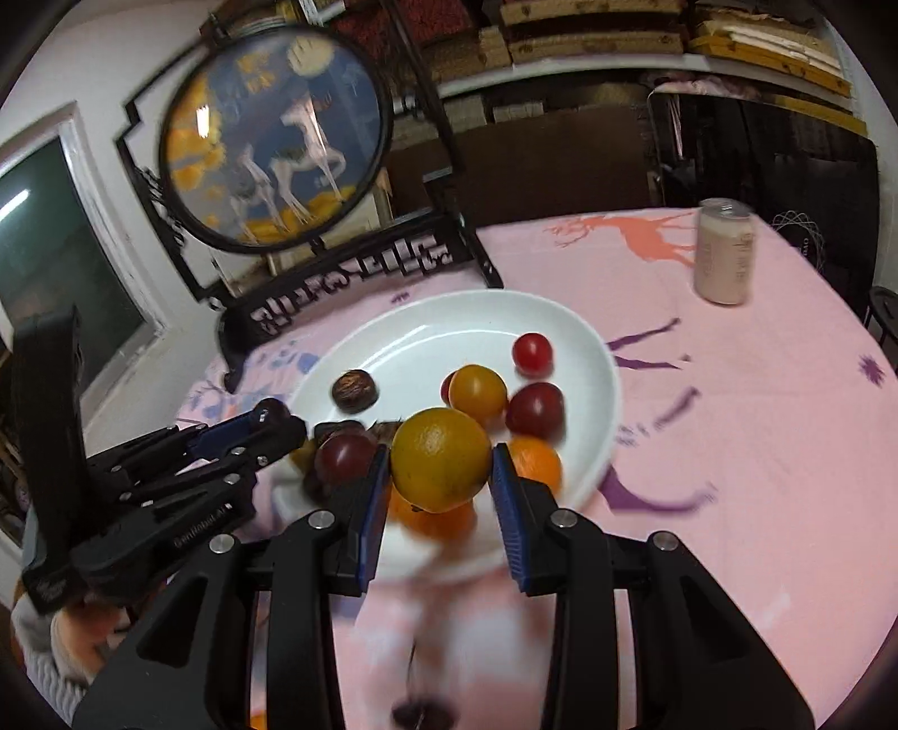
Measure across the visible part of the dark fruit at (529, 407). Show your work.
Actual size: about 3.4 cm
Edges: (509, 403), (564, 415)
Size in pixels = sqrt((564 - 509)^2 + (415 - 403)^2) = 56 px
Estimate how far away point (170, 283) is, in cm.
96.9
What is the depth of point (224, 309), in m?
0.41
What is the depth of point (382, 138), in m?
0.33
